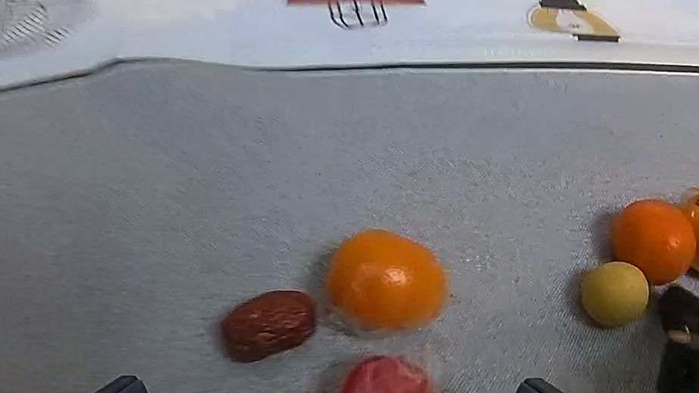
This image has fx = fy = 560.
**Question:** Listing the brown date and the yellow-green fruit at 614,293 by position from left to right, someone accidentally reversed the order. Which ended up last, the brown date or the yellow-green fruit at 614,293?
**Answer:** the brown date

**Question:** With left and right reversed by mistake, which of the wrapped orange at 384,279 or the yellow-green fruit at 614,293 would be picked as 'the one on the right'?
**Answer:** the wrapped orange

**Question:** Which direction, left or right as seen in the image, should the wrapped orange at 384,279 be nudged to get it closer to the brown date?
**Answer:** left

